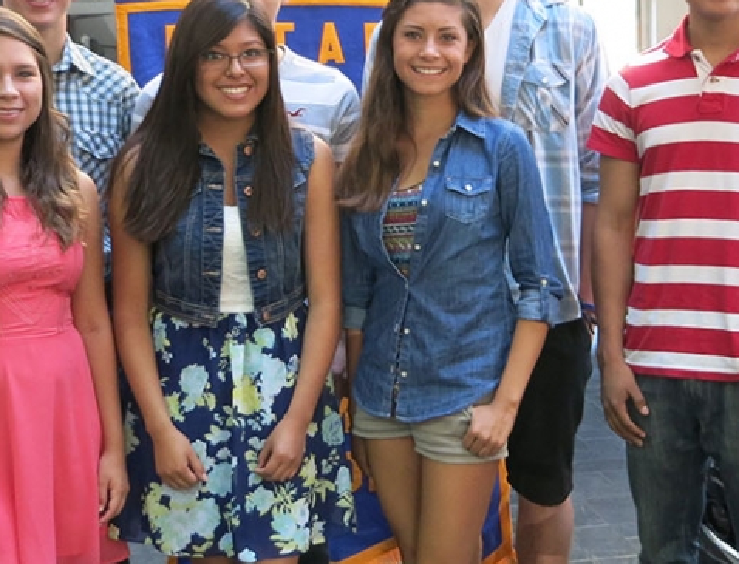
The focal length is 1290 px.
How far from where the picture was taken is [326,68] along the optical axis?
9.48 ft

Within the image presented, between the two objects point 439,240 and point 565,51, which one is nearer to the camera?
point 439,240

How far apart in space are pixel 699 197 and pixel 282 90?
884mm

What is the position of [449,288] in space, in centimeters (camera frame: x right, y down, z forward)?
(15, 1, 240)

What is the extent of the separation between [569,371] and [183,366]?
85 centimetres

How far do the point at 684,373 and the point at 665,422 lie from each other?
122mm

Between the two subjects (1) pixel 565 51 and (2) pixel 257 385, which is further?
(1) pixel 565 51

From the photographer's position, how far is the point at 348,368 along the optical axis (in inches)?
102

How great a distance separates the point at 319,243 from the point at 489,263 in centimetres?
32

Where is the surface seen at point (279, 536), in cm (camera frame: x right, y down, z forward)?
(-17, 48, 240)

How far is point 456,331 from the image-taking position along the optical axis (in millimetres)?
2397

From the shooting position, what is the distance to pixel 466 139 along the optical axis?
2423 millimetres

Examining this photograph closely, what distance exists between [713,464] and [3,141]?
1.71m

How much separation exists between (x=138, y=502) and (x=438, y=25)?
1063 mm

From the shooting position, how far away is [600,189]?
105 inches

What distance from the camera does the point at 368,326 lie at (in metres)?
2.49

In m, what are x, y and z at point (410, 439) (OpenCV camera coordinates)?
(0.08, 0.30, 2.45)

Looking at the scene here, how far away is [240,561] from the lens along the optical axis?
243cm

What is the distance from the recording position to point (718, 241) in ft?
8.10

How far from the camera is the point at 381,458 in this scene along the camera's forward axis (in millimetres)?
2482
